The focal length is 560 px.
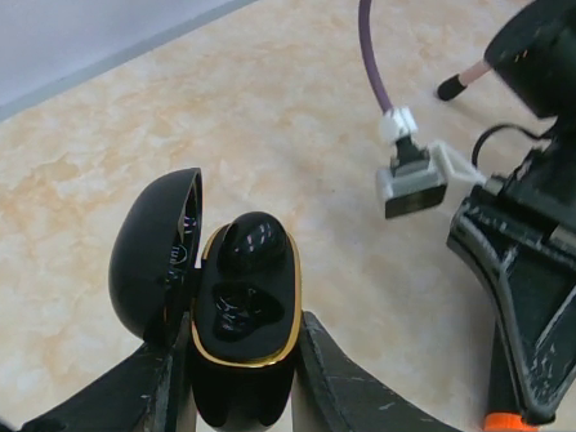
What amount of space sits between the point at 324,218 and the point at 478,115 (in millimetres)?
224

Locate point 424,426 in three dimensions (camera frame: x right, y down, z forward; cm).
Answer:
(1.8, 2.8, 7.5)

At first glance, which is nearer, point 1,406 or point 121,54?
point 1,406

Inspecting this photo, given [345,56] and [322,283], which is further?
[345,56]

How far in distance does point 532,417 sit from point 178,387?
0.28 metres

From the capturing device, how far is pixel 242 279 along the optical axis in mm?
114

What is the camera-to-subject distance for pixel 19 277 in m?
0.40

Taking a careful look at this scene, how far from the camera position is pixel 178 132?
51.3cm

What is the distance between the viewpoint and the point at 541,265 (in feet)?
1.06

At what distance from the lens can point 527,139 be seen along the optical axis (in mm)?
581

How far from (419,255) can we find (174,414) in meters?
0.41

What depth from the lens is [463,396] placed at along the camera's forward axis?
40.4 centimetres

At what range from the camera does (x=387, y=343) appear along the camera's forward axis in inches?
16.48

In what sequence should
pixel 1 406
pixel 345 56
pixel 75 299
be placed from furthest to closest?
1. pixel 345 56
2. pixel 75 299
3. pixel 1 406

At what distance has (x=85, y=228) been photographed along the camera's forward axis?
43.3 cm

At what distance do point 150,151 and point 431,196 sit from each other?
251 millimetres

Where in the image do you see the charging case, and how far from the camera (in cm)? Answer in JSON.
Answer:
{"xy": [244, 356], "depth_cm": 10.4}

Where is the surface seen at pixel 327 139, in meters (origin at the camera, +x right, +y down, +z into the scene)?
(0.036, -0.071, 0.537)
